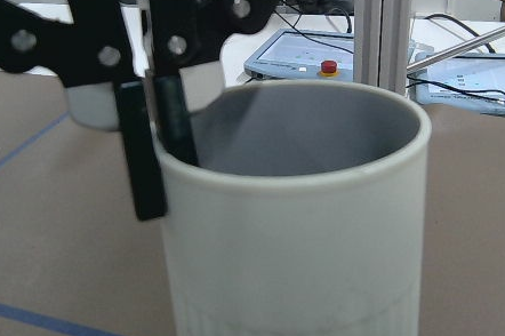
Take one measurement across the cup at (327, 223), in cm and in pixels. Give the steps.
True size ≈ 7.7 cm
Endpoints: (162, 223), (423, 223)
Apparent size = 423 - 162 = 261 px
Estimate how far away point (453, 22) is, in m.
1.260
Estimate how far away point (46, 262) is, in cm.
44.9
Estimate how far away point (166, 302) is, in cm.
40.2
